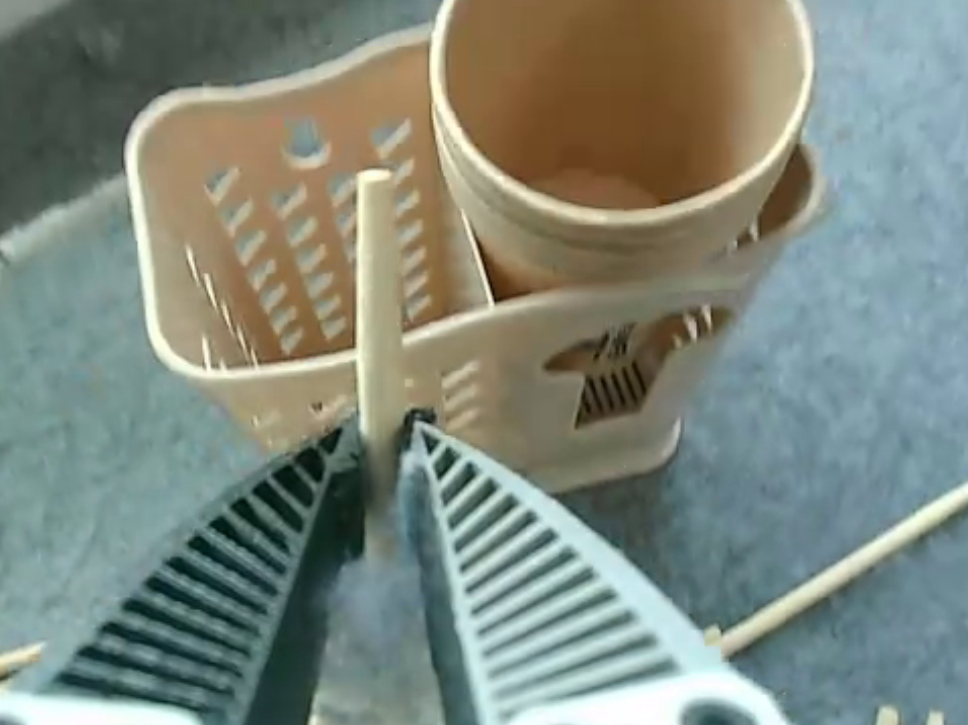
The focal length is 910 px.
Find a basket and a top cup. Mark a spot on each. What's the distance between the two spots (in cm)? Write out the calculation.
Basket: at (570, 385), depth ≈ 24.0 cm
Top cup: at (624, 61), depth ≈ 22.2 cm
Difference across the image ≈ 8.1 cm
Depth difference = 24.0 − 22.2 = 1.8 cm
Straight-line distance = √(difference across the image² + depth difference²) = √(8.1² + 1.8²) = 8.3 cm
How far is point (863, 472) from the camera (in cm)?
31.9
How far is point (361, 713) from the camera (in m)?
0.14
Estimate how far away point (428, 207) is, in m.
0.28
